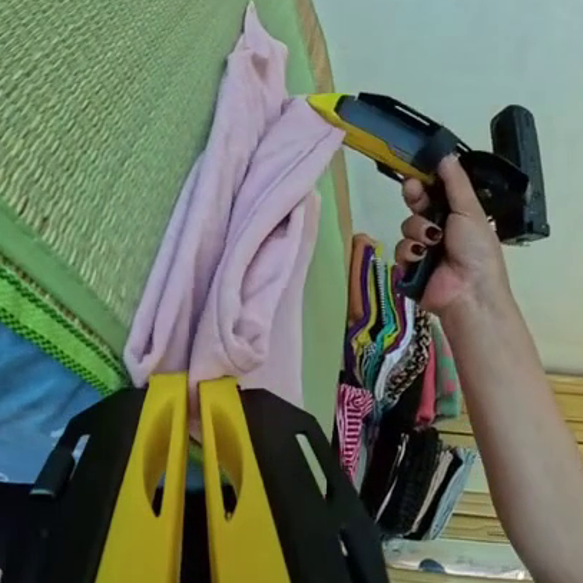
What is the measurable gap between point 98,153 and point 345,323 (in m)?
1.256

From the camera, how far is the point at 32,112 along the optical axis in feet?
0.453

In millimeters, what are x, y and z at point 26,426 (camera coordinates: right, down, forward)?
(-145, 70, 182)

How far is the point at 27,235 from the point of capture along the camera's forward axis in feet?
0.435

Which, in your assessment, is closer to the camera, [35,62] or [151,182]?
[35,62]

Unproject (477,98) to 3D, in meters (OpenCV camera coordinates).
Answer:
(0.564, -0.585, 1.116)

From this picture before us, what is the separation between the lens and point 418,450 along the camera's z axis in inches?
63.41

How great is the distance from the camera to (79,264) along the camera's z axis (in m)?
0.160

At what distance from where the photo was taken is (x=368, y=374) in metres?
1.461

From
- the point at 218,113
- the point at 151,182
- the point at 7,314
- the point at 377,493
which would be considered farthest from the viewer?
the point at 377,493

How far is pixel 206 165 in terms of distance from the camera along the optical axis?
27.3cm

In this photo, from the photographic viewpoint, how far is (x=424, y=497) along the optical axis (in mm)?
1475

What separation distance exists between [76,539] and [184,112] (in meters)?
0.286

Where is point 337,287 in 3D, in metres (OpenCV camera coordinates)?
(0.128, -0.014, 1.149)

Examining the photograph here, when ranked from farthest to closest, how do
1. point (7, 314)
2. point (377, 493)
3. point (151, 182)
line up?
point (377, 493)
point (151, 182)
point (7, 314)

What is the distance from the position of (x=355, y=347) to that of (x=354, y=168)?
609 mm

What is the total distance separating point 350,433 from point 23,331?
118.1 centimetres

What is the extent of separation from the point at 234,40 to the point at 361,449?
1.422 meters

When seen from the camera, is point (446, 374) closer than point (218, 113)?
No

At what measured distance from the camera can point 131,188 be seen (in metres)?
0.207

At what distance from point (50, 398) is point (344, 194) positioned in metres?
1.257

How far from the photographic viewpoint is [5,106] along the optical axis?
0.124 metres

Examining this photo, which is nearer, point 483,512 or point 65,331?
point 65,331
